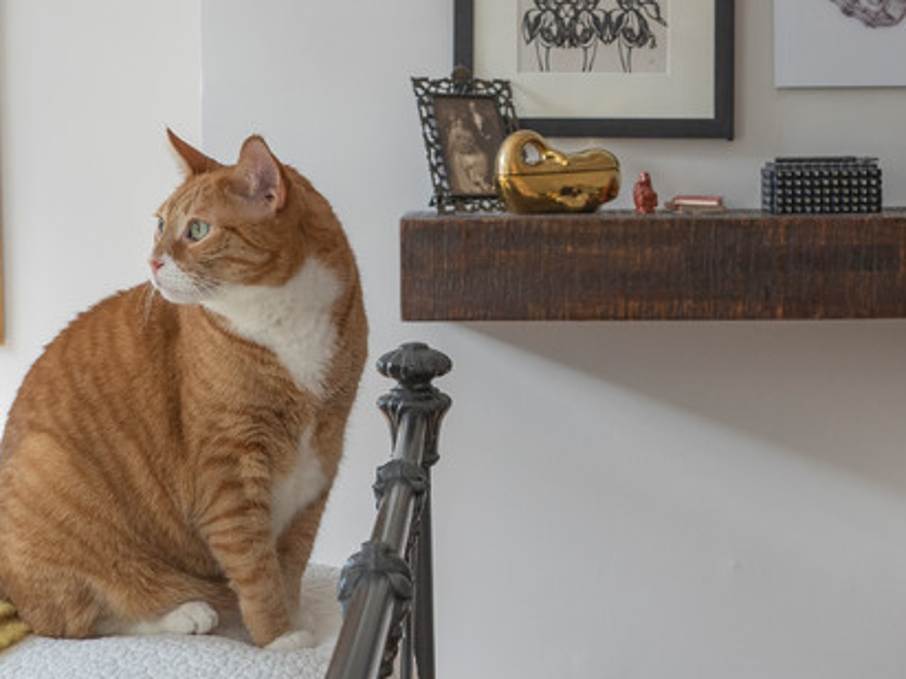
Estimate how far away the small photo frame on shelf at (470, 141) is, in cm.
256.2
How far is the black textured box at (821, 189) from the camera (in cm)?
253.7
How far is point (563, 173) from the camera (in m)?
2.486
